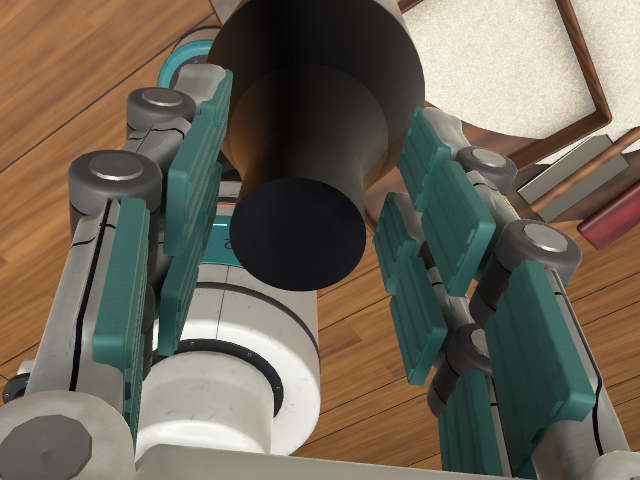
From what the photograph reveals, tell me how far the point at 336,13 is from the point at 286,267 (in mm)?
98

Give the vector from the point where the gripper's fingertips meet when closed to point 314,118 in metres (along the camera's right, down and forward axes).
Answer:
(0.001, -0.024, 0.013)

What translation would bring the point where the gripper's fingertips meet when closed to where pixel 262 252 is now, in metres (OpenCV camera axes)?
(-0.013, 0.015, -0.002)

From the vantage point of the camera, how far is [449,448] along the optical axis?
111 mm

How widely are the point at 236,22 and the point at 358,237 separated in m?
0.109

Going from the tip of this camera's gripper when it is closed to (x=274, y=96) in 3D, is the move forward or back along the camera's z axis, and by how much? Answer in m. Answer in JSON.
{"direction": "forward", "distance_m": 0.022}

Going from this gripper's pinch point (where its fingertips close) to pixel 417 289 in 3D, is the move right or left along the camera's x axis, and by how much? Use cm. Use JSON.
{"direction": "right", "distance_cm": 2.6}

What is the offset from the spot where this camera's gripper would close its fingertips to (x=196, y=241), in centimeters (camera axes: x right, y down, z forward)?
(-2.7, 1.2, -1.7)

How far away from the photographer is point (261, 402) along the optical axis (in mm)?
616

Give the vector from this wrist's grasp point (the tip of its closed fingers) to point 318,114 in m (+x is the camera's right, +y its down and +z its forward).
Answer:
(0.002, -0.026, 0.015)

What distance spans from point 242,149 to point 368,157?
4.0cm

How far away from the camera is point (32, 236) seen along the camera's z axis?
1.697 m

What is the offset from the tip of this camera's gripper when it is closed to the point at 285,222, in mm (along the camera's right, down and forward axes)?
(-6, 7, -7)

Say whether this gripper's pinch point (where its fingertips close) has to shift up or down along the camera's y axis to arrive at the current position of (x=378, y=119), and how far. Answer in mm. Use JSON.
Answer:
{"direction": "up", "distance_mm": 28}

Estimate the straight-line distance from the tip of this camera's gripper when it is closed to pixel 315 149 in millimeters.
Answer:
13

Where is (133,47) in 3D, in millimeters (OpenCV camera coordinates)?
(-472, -487, 1387)

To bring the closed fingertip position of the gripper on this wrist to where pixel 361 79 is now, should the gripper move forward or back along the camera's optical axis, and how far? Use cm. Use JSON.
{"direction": "forward", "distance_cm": 3.3}

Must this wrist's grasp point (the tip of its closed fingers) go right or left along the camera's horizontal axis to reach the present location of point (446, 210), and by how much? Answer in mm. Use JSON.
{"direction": "right", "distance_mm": 31}

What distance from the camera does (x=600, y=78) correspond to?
0.652 metres

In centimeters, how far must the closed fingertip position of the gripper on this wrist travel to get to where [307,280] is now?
2.3
